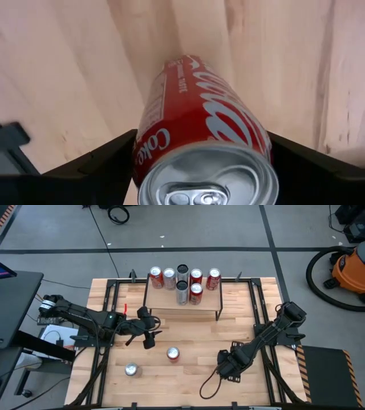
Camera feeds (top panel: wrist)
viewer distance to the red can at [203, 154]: 6.7 centimetres
